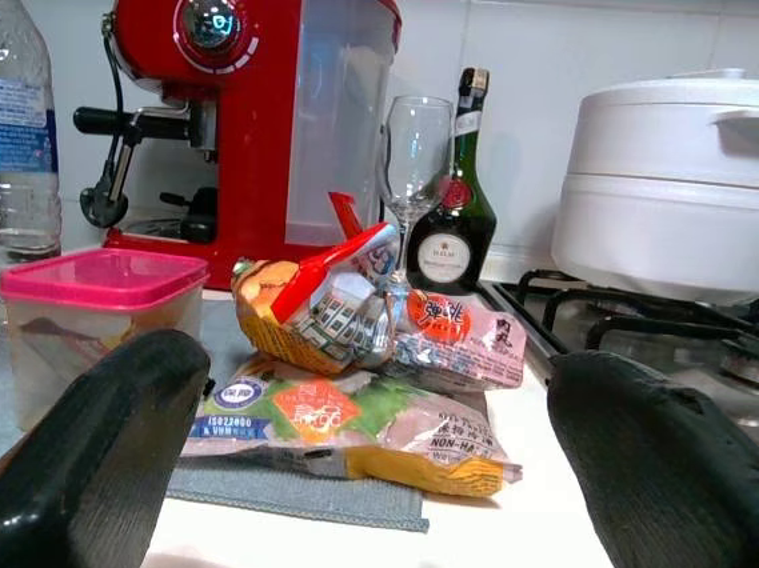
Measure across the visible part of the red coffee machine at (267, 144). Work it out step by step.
Actual size ≈ 26.2 cm
Endpoints: (112, 144), (376, 144)
Size in pixels = 376 - 112 = 264 px
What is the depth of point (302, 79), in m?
0.467
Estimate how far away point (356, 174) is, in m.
0.514
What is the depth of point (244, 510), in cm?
18.3
